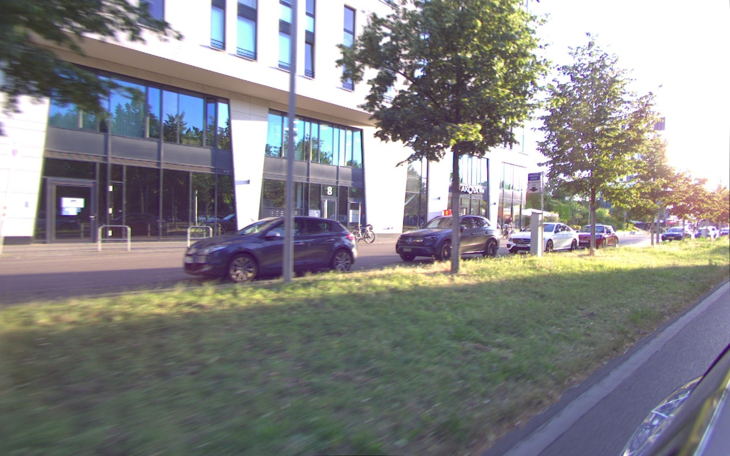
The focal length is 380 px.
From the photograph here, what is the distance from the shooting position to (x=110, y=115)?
5.80 meters

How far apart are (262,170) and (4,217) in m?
10.8

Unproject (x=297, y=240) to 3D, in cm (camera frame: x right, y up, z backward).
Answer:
(-144, -37, -869)

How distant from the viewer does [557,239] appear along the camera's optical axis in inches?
679

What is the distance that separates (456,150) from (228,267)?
600cm

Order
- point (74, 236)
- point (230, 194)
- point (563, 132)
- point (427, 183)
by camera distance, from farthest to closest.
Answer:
1. point (427, 183)
2. point (230, 194)
3. point (563, 132)
4. point (74, 236)

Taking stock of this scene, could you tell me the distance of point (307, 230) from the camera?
9.04m

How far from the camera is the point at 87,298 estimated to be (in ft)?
18.0

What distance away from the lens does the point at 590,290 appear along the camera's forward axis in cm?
695

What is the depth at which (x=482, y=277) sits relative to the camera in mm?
8684

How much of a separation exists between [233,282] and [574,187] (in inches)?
604

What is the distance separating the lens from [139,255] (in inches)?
485

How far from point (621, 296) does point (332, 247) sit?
6118mm

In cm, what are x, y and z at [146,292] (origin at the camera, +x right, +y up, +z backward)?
(-331, -103, -586)

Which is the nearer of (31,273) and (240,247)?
(240,247)

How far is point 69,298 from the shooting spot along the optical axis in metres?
5.50

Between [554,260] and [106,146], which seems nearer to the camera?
[554,260]

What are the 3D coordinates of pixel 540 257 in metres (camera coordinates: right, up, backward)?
(5.81, -1.04, -12.18)

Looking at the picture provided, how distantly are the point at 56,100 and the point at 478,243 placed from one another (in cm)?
1216

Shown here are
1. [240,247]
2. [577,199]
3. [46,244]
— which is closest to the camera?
[240,247]

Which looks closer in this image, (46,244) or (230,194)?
(46,244)

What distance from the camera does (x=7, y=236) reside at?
13712 mm

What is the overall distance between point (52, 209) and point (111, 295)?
12.1 metres
